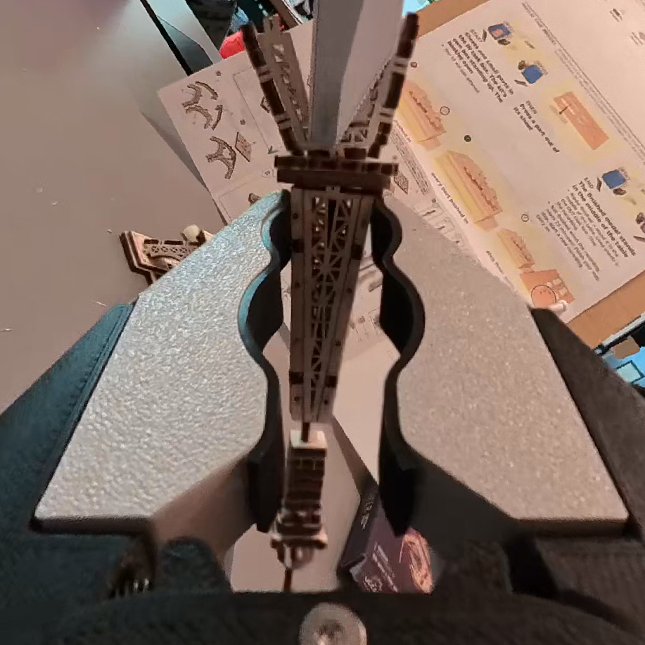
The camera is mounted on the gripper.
Operator: Guess how far pixel (407, 315) is from the lens. Measure in metres. No need to be exact.
Robot: Approximately 0.10 meters.
Operator: Guess how far pixel (489, 125) is from the lens. Measure in metres. No need to be exact.
Robot: Approximately 0.49 meters.
Operator: Guess how far pixel (569, 293) is from the lens. Measure in metres. No need to be exact.
Robot: Approximately 0.47 meters.
Operator: Guess how far pixel (567, 266) is from the lens. Measure in metres. No need to be exact.
Robot: Approximately 0.48 meters.
Operator: Guess how far pixel (210, 157) is from the lens. Measure in metres. No need to be exact.
Robot: Approximately 0.44 meters.
Operator: Guess how far pixel (594, 131) is from the lens. Measure in metres. No need to be exact.
Robot: Approximately 0.50 meters.
Operator: the depth at pixel (369, 413) (metres)? No need to be exact.
Robot: Approximately 0.40 meters.
